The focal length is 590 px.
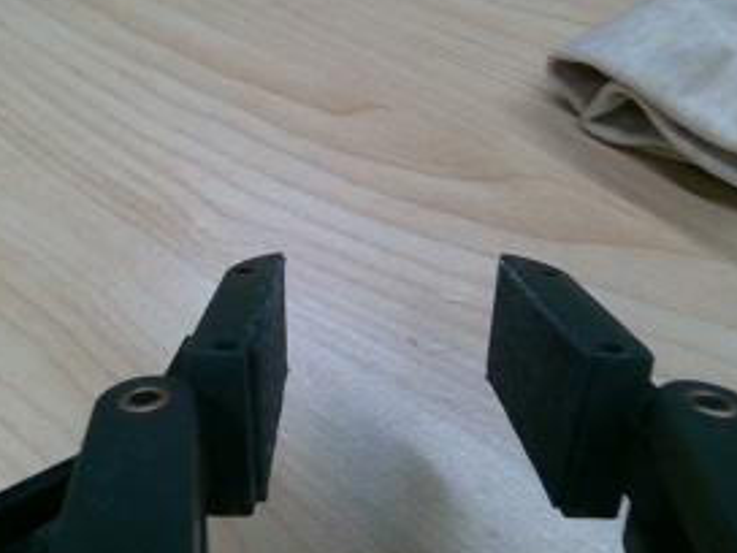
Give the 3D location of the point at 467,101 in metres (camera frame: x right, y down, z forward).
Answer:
(0.033, -0.058, 0.198)

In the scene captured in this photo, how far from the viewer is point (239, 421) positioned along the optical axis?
73 millimetres

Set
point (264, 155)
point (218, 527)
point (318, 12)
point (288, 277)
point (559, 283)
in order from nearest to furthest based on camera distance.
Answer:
point (559, 283) → point (218, 527) → point (288, 277) → point (264, 155) → point (318, 12)

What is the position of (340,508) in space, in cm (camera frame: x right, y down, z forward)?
(-0.6, 4.7, 12.0)

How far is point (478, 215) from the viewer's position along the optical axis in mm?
169

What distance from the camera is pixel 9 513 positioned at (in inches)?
2.41

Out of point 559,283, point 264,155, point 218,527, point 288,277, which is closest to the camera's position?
point 559,283

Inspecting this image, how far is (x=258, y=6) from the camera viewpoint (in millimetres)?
222

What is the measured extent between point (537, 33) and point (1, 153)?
0.19m

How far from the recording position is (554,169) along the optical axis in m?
0.18

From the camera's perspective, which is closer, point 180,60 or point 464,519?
point 464,519

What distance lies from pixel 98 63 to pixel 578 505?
0.20 m

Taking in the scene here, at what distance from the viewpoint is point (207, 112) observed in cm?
18.5

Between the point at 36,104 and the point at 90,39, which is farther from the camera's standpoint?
the point at 90,39

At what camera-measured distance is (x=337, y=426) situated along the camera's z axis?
130 millimetres

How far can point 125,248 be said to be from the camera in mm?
152

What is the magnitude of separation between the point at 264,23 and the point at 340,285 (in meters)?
0.12

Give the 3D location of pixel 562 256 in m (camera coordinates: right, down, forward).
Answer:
(0.052, -0.006, 0.163)

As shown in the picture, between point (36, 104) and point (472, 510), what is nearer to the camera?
point (472, 510)

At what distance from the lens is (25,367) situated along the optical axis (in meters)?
0.13

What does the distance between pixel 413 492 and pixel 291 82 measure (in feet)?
0.45

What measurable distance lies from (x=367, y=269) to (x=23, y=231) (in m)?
0.09
